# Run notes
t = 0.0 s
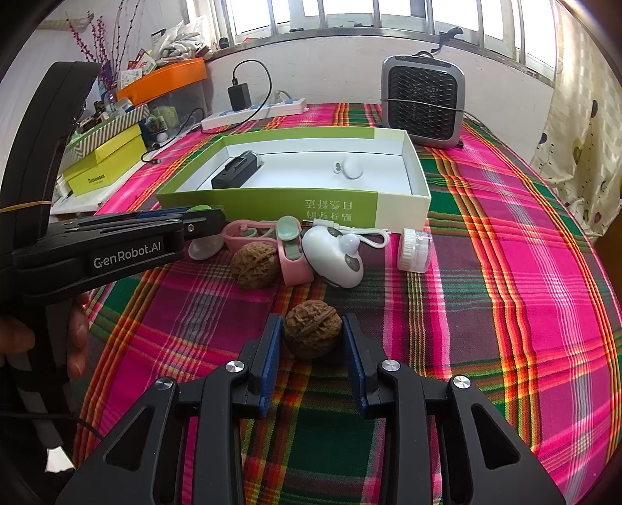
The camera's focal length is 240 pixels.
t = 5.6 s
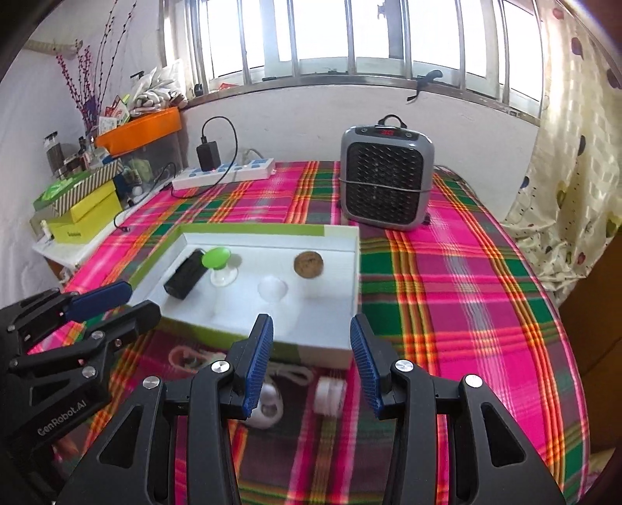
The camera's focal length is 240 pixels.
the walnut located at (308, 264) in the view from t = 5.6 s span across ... 1.2 in
